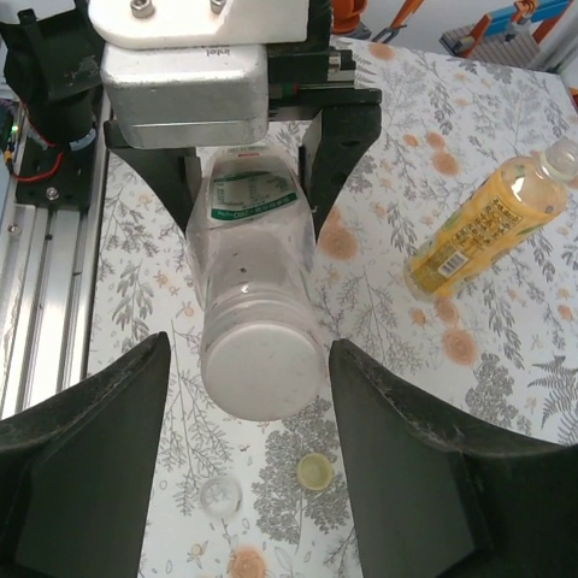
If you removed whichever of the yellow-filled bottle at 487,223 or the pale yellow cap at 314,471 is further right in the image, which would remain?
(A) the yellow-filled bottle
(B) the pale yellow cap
B
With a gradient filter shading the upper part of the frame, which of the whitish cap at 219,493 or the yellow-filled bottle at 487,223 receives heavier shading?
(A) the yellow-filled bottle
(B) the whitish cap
A
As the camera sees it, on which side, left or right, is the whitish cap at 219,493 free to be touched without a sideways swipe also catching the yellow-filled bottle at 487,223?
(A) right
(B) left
B
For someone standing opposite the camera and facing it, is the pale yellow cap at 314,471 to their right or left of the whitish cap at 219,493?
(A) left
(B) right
A
